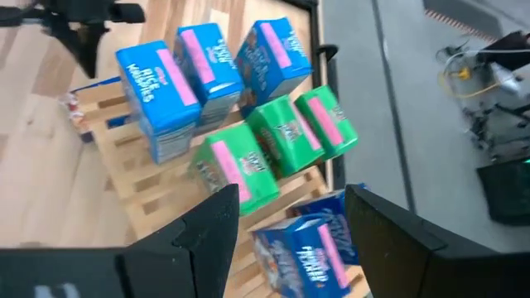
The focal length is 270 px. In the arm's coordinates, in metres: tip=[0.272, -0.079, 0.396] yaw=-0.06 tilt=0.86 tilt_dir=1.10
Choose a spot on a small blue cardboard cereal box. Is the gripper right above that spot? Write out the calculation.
Small blue cardboard cereal box: at (159, 93)
Going straight down, the gripper lands at: (174, 248)
Offset right in the image: about -0.059 m
Offset up in the image: about 0.098 m
Image right, in the arm's axes = (cos(yaw), sin(yaw)) = (cos(-0.06), sin(-0.06)) = (0.998, -0.060)
Image up, in the arm's axes = (-sin(yaw), cos(yaw)) = (0.060, 0.998)
Move = offset right * image right + offset up * image up = -0.059 * (0.998, -0.060) + 0.098 * (0.060, 0.998) = (-0.053, 0.101) m
Goal = tip + move = (0.272, -0.079) + (-0.053, 0.101) = (0.219, 0.022) m
Distance to move = sqrt((-0.053)^2 + 0.101^2) = 0.114 m
Lined up (within 0.02 m)? 0.114 >= 0.02, so no
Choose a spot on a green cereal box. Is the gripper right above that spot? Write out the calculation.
Green cereal box: at (228, 162)
Going straight down, the gripper lands at: (174, 248)
Offset right in the image: about 0.003 m
Offset up in the image: about 0.052 m
Image right, in the arm's axes = (cos(yaw), sin(yaw)) = (cos(-0.06), sin(-0.06)) = (0.998, -0.060)
Image up, in the arm's axes = (-sin(yaw), cos(yaw)) = (0.060, 0.998)
Move = offset right * image right + offset up * image up = 0.003 * (0.998, -0.060) + 0.052 * (0.060, 0.998) = (0.006, 0.052) m
Goal = tip + move = (0.272, -0.079) + (0.006, 0.052) = (0.278, -0.027) m
Distance to move = sqrt(0.006^2 + 0.052^2) = 0.052 m
Lined up (within 0.02 m)? 0.052 >= 0.02, so no
